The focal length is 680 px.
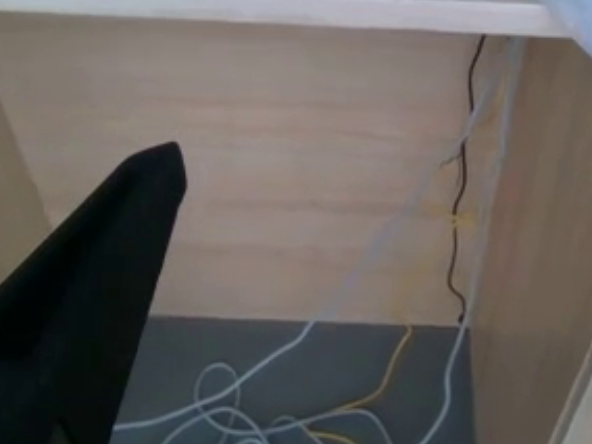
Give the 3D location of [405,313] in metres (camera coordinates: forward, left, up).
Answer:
(1.262, -0.204, -0.169)

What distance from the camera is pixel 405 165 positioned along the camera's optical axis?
3.339ft

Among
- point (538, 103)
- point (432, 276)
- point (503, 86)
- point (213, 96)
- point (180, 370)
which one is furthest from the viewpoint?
point (180, 370)

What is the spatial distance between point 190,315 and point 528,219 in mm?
750

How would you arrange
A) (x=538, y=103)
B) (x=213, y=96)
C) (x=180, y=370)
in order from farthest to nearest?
(x=180, y=370), (x=213, y=96), (x=538, y=103)

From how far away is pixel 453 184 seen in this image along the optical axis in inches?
39.85

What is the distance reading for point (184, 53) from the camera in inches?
36.70

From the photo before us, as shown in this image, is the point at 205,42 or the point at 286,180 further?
the point at 286,180

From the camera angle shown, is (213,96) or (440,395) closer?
(213,96)

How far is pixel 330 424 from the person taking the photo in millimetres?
1193

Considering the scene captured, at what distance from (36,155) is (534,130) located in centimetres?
73.4

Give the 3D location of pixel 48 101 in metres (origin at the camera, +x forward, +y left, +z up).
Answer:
(1.019, 0.339, 0.170)

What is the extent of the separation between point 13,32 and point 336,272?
2.006ft

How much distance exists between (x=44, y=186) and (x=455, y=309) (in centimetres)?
71.3

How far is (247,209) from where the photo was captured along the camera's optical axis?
1130 mm

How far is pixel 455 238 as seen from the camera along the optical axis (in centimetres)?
109.7

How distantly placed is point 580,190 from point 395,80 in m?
0.38

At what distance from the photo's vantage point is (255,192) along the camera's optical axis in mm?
1101

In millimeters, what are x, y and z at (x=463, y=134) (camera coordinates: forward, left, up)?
(934, -235, 121)

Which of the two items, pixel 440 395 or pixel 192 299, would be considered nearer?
pixel 440 395

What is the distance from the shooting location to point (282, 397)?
4.052 feet

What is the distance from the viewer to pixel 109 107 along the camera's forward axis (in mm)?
1013

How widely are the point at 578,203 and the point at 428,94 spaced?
364 mm
